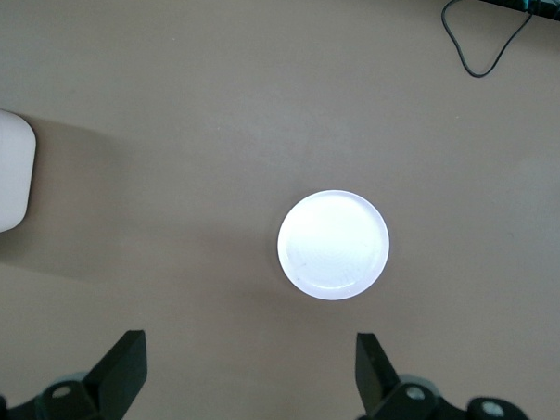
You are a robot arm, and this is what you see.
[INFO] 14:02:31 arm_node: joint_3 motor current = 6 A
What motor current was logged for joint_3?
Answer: The logged motor current for joint_3 was 6 A.
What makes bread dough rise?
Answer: Yeast releasing gas
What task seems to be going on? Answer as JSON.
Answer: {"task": "unclear", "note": "the open gripper is above a surface with a round white object on it"}
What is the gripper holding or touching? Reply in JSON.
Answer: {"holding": null, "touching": null}
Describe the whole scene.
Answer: A round white object that looks like a plate lies on a plain greyish-beige surface. Two black gripper fingers show at the bottom, a white rounded object is partly visible at the left edge, and a dark cable loops down at the top right.
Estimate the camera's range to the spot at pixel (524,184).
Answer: That's 601 mm.
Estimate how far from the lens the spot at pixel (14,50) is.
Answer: About 587 mm from the camera.
